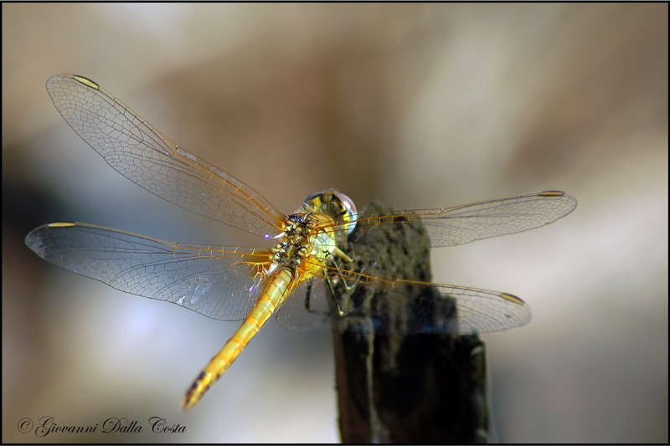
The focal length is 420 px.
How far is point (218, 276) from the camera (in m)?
0.048
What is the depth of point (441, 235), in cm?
4.9
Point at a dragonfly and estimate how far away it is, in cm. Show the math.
Position in the image: (272, 267)
Endpoints: (29, 233), (528, 309)
Apparent size = sqrt((528 - 29)^2 + (309 - 233)^2) = 505 px
True size ≈ 5.8 cm
Depth = focal length * true size / apparent size = 420 * 5.8 / 505 = 4.8 cm
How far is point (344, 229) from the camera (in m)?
0.051
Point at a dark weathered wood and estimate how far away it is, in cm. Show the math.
Position in the image: (409, 362)
Endpoints: (369, 207), (426, 441)
Apparent size = sqrt((426 - 369)^2 + (441 - 207)^2) = 241 px
True size ≈ 2.6 cm
Depth = focal length * true size / apparent size = 420 * 2.6 / 241 = 4.5 cm
